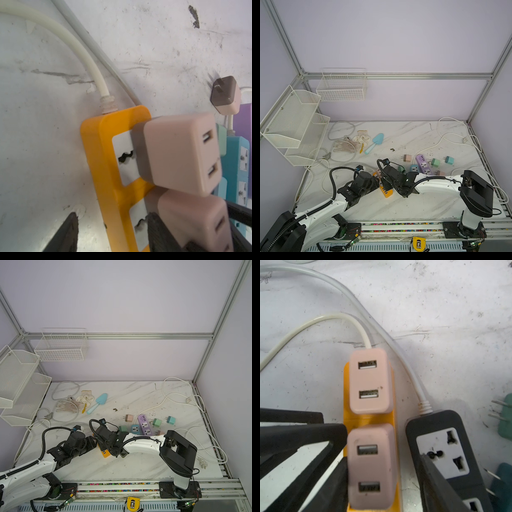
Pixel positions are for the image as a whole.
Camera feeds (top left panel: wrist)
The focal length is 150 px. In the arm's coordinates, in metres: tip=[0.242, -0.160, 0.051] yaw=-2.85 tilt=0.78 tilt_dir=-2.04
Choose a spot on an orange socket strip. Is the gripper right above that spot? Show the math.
Orange socket strip: pixel (108, 165)
Spot straight below the gripper: (88, 204)
Gap right in the picture ≈ -0.002 m
Gap up in the picture ≈ 0.032 m
Picture right, in the arm's axes = (cos(yaw), sin(yaw)) = (cos(-2.85), sin(-2.85)) = (-0.958, -0.287)
Picture up, in the arm's axes = (-sin(yaw), cos(yaw)) = (0.287, -0.958)
Move = gap right * picture right + gap up * picture up = -0.002 * (-0.958, -0.287) + 0.032 * (0.287, -0.958) = (0.011, -0.030) m
Goal = tip + move = (0.242, -0.160) + (0.011, -0.030) = (0.253, -0.190) m
Distance to move = sqrt(0.011^2 + (-0.030)^2) = 0.032 m
Lined up (within 0.02 m)? 0.032 >= 0.02, so no
